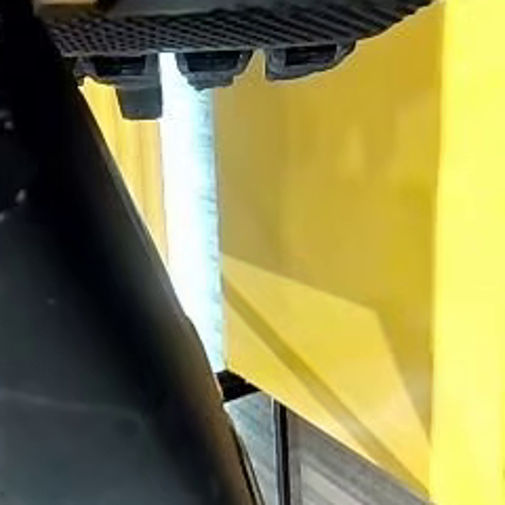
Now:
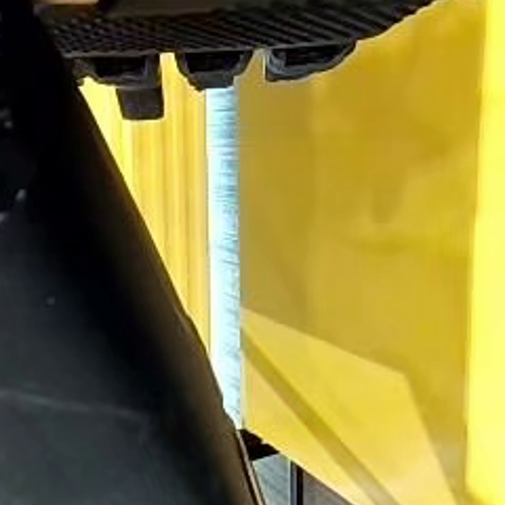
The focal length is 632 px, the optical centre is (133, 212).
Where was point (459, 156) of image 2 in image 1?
[425, 95]
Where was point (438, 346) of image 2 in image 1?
[407, 282]
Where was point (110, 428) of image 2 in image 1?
on the gripper
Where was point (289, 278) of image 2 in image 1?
[265, 223]
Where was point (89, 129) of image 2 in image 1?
on the gripper
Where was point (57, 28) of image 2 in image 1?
on the gripper
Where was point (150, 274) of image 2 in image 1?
on the gripper
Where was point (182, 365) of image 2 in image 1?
on the gripper
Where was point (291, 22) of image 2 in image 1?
on the gripper
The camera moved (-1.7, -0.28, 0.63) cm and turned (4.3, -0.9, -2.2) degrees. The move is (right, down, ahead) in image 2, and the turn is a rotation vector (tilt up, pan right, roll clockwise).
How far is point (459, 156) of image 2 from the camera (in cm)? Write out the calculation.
Same point in image 1: (425, 95)
Lens distortion: small
Without the rotation = (425, 95) rotated by (-4.3, 0.9, 2.2) degrees = (437, 154)
Parallax in x = 437 - 459 = -22 px
Pixels from centre = 437 - 133 = 304 px
Depth = (focal length · move right - pixels from centre · move ahead) / parallax = (632 · (-1.7) - 304 · 0.63) / (-22) = (-1074.4 - 191.52) / (-22) = -1265.92 / (-22) = 57.5 cm
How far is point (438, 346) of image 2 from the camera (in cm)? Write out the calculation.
Same point in image 1: (407, 282)
Lens distortion: small
Without the rotation = (407, 282) rotated by (-4.3, 0.9, 2.2) degrees = (418, 342)
Parallax in x = 418 - 438 = -20 px
Pixels from centre = 418 - 133 = 285 px
Depth = (focal length · move right - pixels from centre · move ahead) / parallax = (632 · (-1.7) - 285 · 0.63) / (-20) = (-1074.4 - 179.55) / (-20) = -1253.95 / (-20) = 62.7 cm
